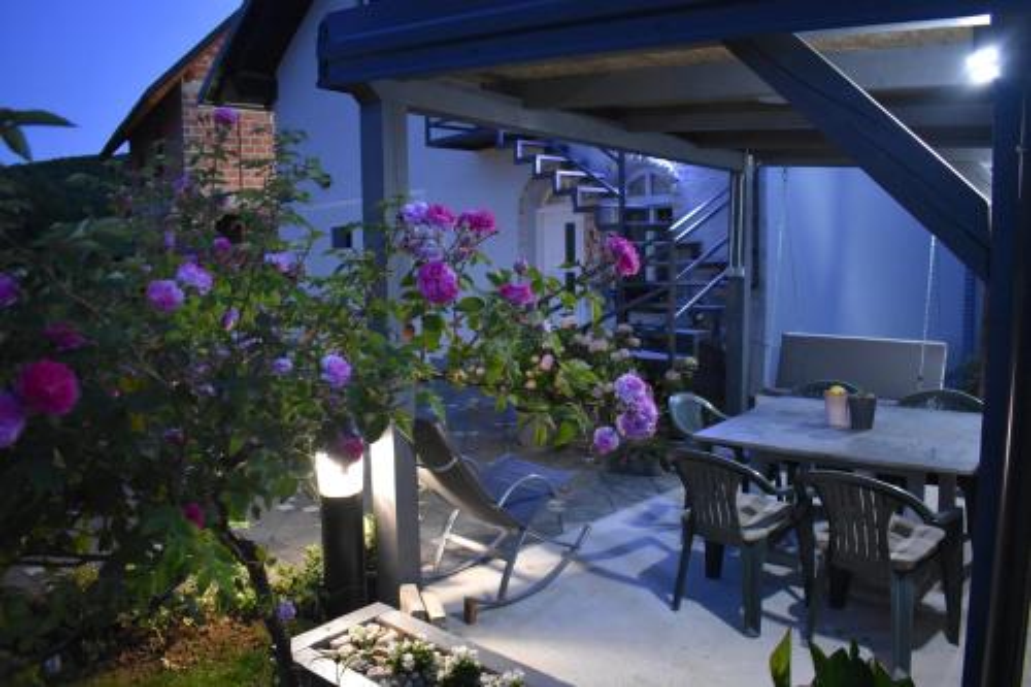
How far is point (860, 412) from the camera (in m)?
4.727
